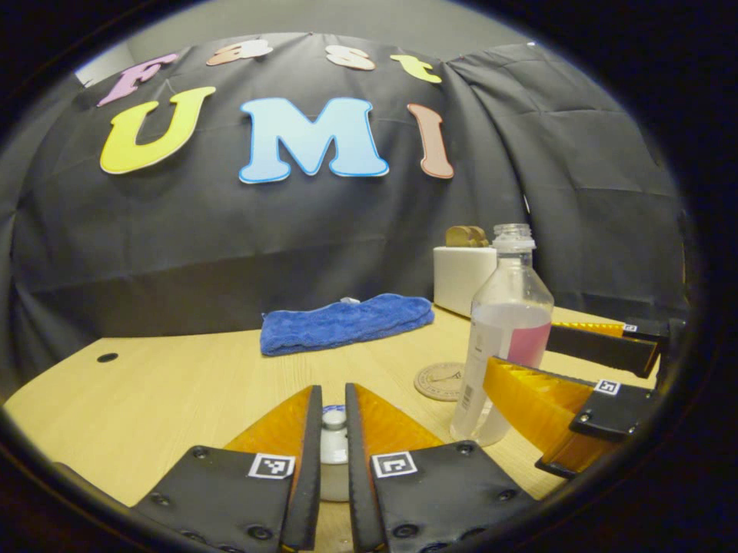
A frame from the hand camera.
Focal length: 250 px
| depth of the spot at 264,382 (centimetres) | 29.8 |
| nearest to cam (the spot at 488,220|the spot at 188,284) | spot at 188,284 |
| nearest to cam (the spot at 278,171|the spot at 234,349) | spot at 234,349 |
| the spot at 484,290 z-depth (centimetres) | 16.2 |
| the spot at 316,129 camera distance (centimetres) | 52.9 |
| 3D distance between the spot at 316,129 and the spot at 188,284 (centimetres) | 55.3 |
